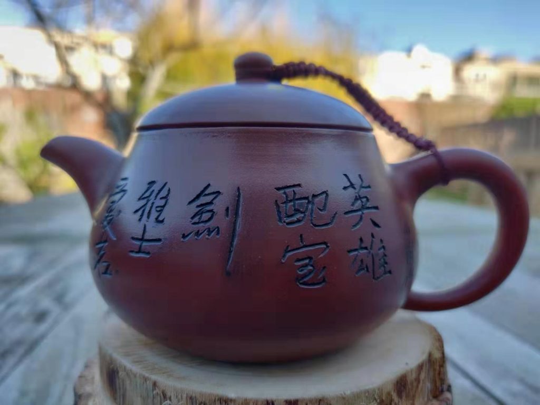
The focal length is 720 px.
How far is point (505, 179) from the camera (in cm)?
22.8
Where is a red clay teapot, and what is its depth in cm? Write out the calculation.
Position in the image: (272, 219)
Edges: (91, 211), (526, 223)
Apparent span = √((526 - 91)² + (223 - 211)²) = 435 px
Physical span ≈ 12.6 cm
Depth = focal length · physical span / apparent span = 720 · 12.6 / 435 = 20.9 cm
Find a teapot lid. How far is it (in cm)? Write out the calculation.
Position in the image: (253, 104)
Edges: (150, 111), (365, 118)
Apparent span = √((365 - 150)² + (118 - 111)²) = 215 px
Physical span ≈ 6.5 cm
Depth = focal length · physical span / apparent span = 720 · 6.5 / 215 = 21.8 cm
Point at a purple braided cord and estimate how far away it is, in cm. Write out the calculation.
Position in the image: (364, 103)
Edges: (288, 62), (449, 175)
Apparent span = √((449 - 288)² + (175 - 62)²) = 197 px
Physical span ≈ 6.7 cm
Depth = focal length · physical span / apparent span = 720 · 6.7 / 197 = 24.5 cm
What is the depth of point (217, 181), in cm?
20.4
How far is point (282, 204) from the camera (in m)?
0.203
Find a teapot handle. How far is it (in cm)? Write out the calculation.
Position in the image: (505, 204)
Edges: (460, 148), (481, 297)
Apparent span = √((481 - 460)² + (297 - 148)²) = 150 px
Physical span ≈ 4.8 cm
Depth = focal length · physical span / apparent span = 720 · 4.8 / 150 = 23.0 cm
